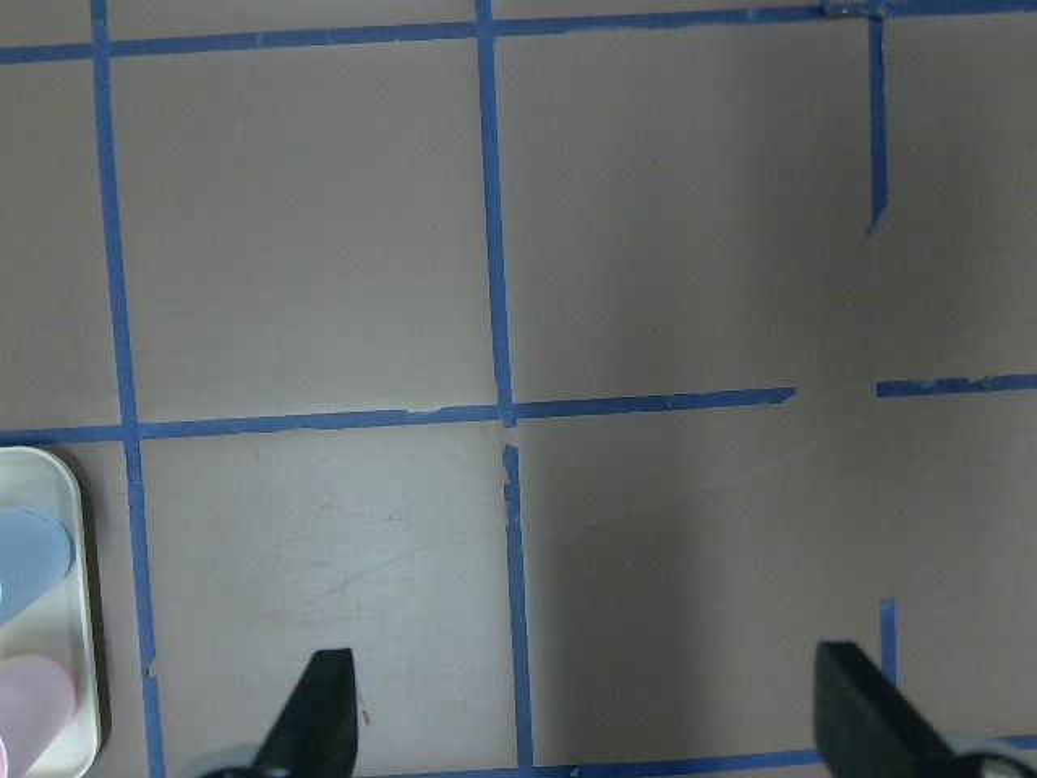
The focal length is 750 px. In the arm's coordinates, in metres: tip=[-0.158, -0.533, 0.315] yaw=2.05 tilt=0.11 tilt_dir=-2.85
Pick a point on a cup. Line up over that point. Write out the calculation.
Cup: pixel (34, 538)
Going straight down, the gripper lands at: (537, 476)
Gap right in the image ≈ -0.304 m
Gap up in the image ≈ -0.027 m
Image right, in the arm's axes = (cos(yaw), sin(yaw)) = (cos(2.05), sin(2.05)) = (-0.461, 0.887)
Image up, in the arm's axes = (-sin(yaw), cos(yaw)) = (-0.887, -0.461)
Move = gap right · image right + gap up · image up = -0.304 · (-0.461, 0.887) + (-0.027) · (-0.887, -0.461) = (0.164, -0.257) m
Goal = tip + move = (-0.158, -0.533) + (0.164, -0.257) = (0.006, -0.790) m
Distance to move = √(0.164² + (-0.257)²) = 0.305 m
Lined up to begin with (within 0.02 m)? 0.305 ≥ 0.02, so no
